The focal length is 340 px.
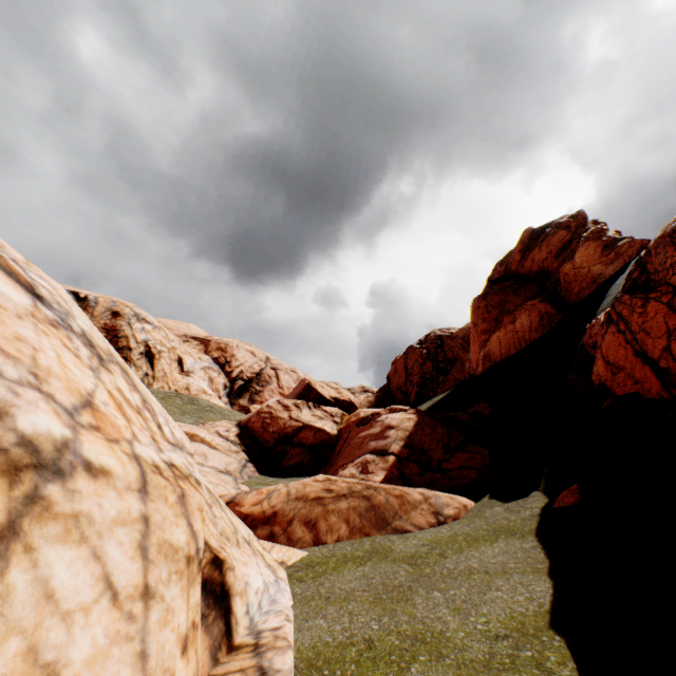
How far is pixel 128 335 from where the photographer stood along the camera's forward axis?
137ft

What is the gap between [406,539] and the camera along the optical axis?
27.0ft

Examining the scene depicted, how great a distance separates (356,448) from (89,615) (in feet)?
48.9

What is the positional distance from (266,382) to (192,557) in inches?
2687

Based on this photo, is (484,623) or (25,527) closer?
(25,527)

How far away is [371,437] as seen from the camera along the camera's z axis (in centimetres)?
1612

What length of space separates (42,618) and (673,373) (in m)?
10.8

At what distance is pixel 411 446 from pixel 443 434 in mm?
1725

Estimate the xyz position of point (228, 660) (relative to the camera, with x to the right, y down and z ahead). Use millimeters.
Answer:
(-1452, 4285, 4488)

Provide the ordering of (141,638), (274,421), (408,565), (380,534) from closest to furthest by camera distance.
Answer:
(141,638), (408,565), (380,534), (274,421)

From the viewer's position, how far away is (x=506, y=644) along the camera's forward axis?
15.2ft

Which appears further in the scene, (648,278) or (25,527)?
(648,278)

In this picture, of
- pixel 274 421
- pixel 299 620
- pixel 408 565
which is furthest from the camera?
pixel 274 421

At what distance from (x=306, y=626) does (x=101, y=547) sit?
14.1 ft

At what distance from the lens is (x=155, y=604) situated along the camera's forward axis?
2709 mm

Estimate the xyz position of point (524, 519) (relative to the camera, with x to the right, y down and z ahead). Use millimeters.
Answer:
(4559, 4430, 8266)

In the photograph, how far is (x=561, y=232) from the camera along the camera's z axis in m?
21.4

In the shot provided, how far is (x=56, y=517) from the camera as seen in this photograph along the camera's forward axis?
219 cm

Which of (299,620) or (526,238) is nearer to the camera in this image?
(299,620)

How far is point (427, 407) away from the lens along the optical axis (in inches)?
1180

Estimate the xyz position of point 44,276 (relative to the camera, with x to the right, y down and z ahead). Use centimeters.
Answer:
(-331, -70, 381)

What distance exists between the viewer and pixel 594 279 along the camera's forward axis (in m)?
18.7

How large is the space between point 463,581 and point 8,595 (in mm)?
6683
